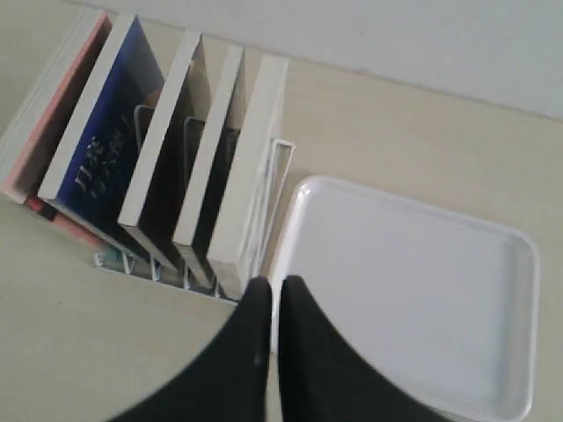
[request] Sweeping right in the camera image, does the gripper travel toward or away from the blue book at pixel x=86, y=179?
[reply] away from
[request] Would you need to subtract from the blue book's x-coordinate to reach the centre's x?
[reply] no
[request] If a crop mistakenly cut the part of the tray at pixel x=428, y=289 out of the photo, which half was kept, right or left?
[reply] left
